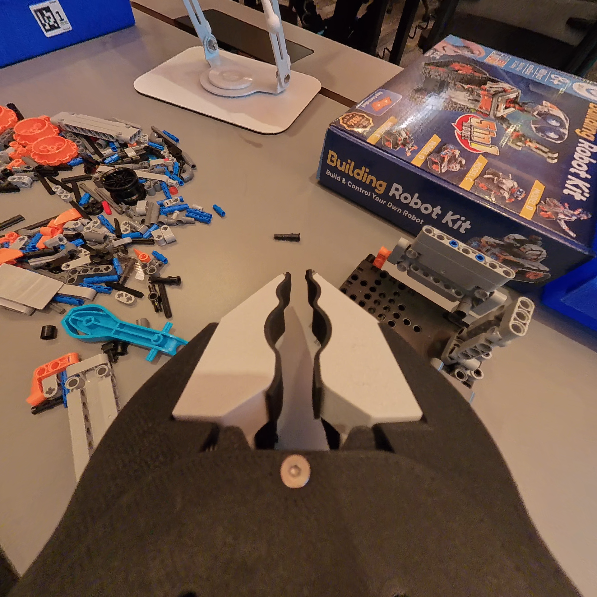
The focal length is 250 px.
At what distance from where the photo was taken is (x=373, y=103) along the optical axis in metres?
0.244

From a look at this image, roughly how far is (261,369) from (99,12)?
63.0 cm

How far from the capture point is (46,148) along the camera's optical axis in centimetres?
25.3

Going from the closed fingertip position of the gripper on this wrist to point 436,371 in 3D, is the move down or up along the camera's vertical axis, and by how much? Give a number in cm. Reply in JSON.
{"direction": "down", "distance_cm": 3.7}

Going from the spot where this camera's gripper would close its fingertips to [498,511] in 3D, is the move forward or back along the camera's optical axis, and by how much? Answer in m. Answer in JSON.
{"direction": "back", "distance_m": 0.105}

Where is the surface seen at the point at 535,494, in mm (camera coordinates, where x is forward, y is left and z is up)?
(153, -145, -120)

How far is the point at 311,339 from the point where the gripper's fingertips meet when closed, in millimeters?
61

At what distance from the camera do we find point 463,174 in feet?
0.666

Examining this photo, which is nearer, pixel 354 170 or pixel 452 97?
pixel 354 170

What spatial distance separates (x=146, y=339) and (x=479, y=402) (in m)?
0.235

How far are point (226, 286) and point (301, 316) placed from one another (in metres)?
0.067

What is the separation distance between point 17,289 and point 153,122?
248 mm

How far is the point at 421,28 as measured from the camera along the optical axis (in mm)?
2566

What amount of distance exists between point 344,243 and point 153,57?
440 mm

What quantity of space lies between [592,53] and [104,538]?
4.774ft

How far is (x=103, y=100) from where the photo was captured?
32.0cm

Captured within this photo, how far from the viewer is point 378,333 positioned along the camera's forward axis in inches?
3.54

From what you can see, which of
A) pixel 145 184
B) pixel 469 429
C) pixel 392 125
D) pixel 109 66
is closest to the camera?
pixel 469 429

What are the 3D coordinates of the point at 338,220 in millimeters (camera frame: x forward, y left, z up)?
(252, -41, 78)

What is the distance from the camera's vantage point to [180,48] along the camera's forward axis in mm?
404

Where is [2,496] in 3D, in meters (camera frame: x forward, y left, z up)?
(0.136, 0.161, -0.108)

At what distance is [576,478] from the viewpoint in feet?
0.519

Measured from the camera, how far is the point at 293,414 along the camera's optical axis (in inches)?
6.53

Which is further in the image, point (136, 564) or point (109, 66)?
point (109, 66)

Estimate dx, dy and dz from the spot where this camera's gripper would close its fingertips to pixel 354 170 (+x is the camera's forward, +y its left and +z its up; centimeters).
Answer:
(8.1, -5.2, 10.4)

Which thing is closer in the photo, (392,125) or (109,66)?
(392,125)

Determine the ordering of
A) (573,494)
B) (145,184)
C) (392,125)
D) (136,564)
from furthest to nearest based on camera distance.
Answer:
1. (145,184)
2. (392,125)
3. (573,494)
4. (136,564)
